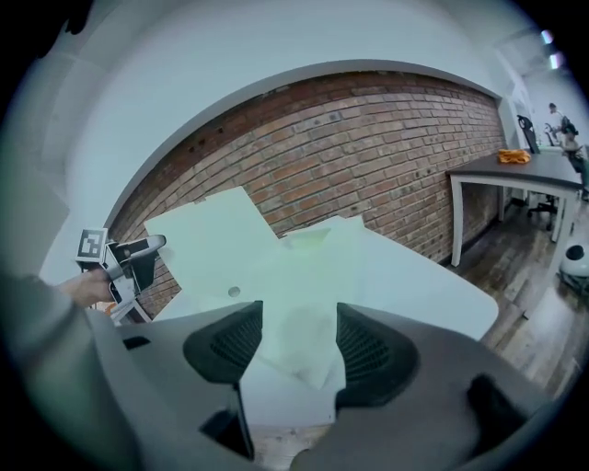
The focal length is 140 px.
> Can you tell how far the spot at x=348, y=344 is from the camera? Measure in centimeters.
Maybe 7.4 cm.
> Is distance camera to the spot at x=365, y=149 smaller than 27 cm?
No
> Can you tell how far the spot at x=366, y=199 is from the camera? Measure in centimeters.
I'd say 67.1 cm.
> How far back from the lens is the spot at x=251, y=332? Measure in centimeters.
It's roughly 8.0 cm from the lens.
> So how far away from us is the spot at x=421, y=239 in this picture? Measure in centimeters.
The spot at x=421, y=239 sits about 74.2 cm away.
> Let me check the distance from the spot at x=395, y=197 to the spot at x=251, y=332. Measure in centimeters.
Best guess: 86.7 cm.
